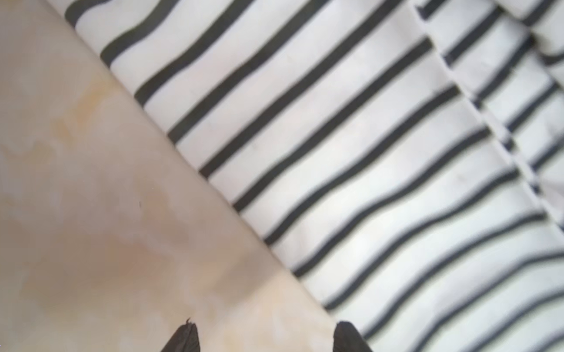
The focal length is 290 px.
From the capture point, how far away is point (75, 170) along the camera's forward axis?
4.64 inches

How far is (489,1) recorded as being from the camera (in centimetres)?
11.5

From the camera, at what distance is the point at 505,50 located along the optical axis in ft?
0.39

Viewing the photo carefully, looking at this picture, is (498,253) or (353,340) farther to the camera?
(498,253)

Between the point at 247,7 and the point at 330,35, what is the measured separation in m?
0.03

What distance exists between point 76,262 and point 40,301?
2.6cm

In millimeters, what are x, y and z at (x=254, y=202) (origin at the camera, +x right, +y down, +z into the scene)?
(-12, 10, 122)

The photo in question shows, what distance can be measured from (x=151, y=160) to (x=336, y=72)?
3.24 inches

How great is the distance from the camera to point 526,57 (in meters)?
0.12

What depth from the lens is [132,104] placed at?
0.378ft

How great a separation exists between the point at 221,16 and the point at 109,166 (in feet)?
0.24

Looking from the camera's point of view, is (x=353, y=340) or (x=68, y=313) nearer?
(x=353, y=340)

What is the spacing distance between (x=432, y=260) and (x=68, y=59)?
0.554 ft

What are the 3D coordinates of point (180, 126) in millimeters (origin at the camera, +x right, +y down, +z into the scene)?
(-42, -19, 117)

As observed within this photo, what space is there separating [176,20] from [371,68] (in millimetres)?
78

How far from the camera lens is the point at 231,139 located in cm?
11.8

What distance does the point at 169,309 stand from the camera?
127 mm

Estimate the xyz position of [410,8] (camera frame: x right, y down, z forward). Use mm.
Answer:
(48, -59, 115)

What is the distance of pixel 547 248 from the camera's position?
0.13 metres

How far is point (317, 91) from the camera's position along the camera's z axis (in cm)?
11.7

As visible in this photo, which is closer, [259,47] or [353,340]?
[353,340]
